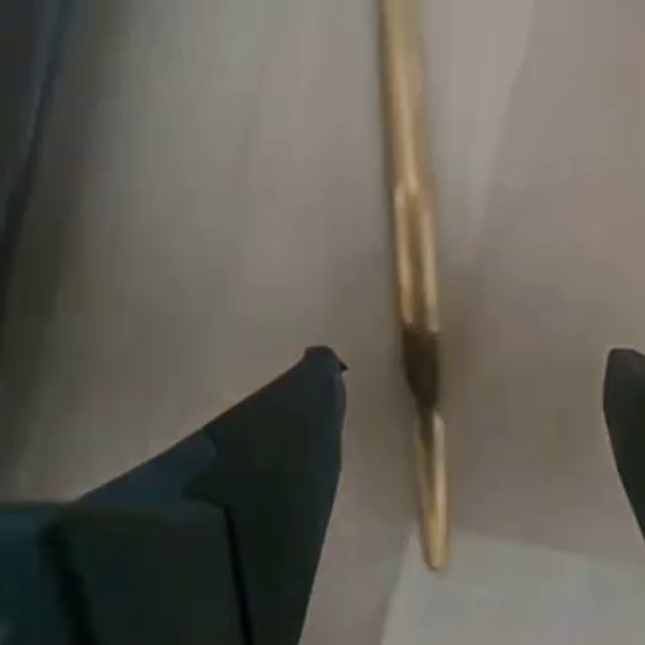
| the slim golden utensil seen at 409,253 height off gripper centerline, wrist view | up by 20 mm |
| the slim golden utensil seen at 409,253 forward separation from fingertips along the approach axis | 18 mm |
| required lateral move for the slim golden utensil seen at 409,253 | left |
